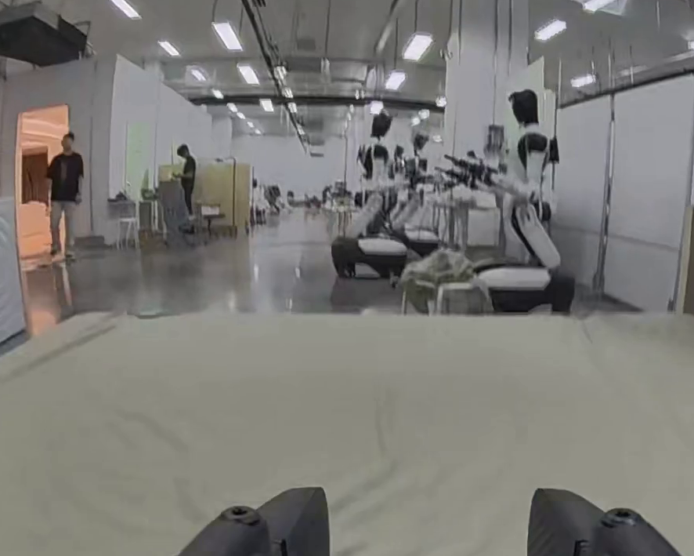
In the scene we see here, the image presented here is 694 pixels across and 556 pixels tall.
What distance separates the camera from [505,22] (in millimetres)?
5700

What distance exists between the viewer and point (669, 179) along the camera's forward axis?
2.478 meters

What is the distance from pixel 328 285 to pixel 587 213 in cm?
248.2

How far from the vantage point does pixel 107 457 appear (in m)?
0.511

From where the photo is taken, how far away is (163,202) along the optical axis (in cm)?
647.6

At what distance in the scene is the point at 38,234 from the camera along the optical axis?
6.534 m

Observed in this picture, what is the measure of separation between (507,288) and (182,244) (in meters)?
5.460

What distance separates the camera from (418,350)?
3.101 ft

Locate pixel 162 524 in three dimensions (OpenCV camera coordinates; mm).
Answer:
(-203, 248, 398)

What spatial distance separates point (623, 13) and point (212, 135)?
827.0cm

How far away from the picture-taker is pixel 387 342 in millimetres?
999

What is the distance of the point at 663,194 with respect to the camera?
2566 millimetres

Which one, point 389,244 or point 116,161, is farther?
point 116,161

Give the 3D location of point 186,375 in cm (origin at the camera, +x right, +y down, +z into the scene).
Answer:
(-30.7, 17.7, 80.2)

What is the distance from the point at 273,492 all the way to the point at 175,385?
36.9cm

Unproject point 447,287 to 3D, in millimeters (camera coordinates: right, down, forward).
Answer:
(395, 36, 1721)

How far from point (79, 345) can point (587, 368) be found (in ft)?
3.748

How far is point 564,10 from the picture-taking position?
7078 mm

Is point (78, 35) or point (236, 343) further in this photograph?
point (78, 35)

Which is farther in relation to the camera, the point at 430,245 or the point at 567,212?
the point at 430,245

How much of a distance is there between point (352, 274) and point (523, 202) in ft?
6.225

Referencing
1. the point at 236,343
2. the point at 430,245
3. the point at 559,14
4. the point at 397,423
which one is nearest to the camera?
the point at 397,423

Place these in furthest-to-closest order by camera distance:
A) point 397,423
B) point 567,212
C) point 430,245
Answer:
point 430,245, point 567,212, point 397,423
